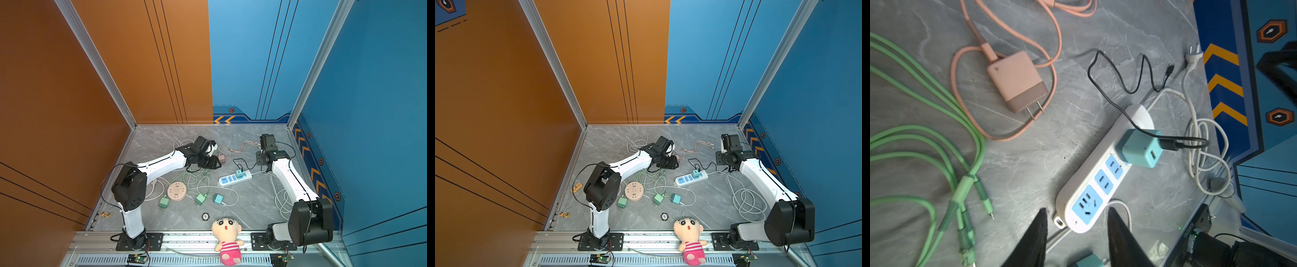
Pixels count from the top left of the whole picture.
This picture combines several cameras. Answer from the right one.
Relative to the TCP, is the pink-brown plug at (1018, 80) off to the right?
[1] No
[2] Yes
[1]
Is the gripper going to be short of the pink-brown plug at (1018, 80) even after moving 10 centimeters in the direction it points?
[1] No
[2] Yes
[1]
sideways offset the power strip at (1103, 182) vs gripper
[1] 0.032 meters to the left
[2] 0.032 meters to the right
[2]
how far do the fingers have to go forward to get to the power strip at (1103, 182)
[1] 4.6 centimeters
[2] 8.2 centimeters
[2]
